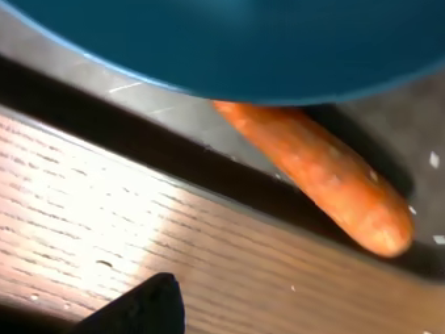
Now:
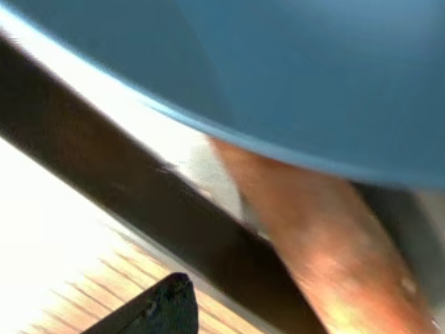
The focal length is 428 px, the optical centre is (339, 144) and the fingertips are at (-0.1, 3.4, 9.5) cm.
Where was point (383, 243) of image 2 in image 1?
[350, 153]
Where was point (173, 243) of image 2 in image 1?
[221, 188]
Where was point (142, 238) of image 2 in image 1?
[202, 187]
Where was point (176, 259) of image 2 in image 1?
[227, 199]
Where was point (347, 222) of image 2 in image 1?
[321, 143]
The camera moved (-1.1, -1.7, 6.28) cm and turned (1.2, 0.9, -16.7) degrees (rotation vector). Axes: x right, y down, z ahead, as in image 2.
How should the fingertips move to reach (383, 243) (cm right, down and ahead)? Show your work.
Match in image 1: (350, 153)
Lens distortion: small
Corrected for the turn = (350, 153) rotated by (-1.2, -0.9, 16.7) degrees = (339, 164)
Parallax in y = 164 − 243 = -79 px
Pixels from centre = 164 − 144 = 20 px
Depth = (focal length × move down − pixels from centre × move ahead) ÷ parallax = (428 × (-1.7) − 20 × 6.28) ÷ (-79) = (-727.6 − 125.6) ÷ (-79) = -853.2 ÷ (-79) = 10.8 cm
Right of the camera = (x − centre x) × depth ÷ focal length = (383 − 339) × 10.8 ÷ 428 = 1.1 cm
Down from the camera = (y − centre y) × depth ÷ focal length = (243 − 144) × 10.8 ÷ 428 = 2.5 cm
From the fingertips = (right, down, depth) − fingertips = (1.1, 2.5, 10.8) − (-0.1, 3.4, 9.5) = (1.2, -0.9, 1.3) cm
Between the fingers? no
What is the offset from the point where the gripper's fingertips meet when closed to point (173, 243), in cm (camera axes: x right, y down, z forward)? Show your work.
Match in image 1: (221, 188)
Lens distortion: small
Corrected for the turn = (221, 188) rotated by (-1.2, -0.9, 16.7) degrees = (205, 160)
Parallax in y = 160 − 243 = -83 px
Pixels from centre = 160 − 144 = 16 px
Depth = (focal length × move down − pixels from centre × move ahead) ÷ parallax = (428 × (-1.7) − 16 × 6.28) ÷ (-83) = (-727.6 − 100.48) ÷ (-83) = -828.08 ÷ (-83) = 10.0 cm
Right of the camera = (x − centre x) × depth ÷ focal length = (173 − 339) × 10.0 ÷ 428 = -3.9 cm
Down from the camera = (y − centre y) × depth ÷ focal length = (243 − 144) × 10.0 ÷ 428 = 2.3 cm
From the fingertips = (right, down, depth) − fingertips = (-3.9, 2.3, 10.0) − (-0.1, 3.4, 9.5) = (-3.8, -1.1, 0.5) cm
Between the fingers? maybe
